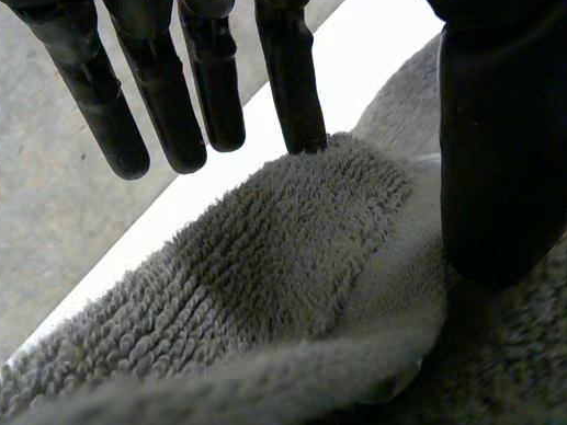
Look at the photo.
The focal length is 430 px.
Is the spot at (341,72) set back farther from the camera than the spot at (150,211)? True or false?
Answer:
False.
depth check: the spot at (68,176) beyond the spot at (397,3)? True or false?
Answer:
True.
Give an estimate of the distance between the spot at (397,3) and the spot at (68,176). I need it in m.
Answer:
0.416 m.
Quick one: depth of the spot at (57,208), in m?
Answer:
0.516 m.
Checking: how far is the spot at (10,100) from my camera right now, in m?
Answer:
0.478 m.
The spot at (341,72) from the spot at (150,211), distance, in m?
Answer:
0.289 m.
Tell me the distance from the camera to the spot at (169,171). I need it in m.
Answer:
0.563 m.
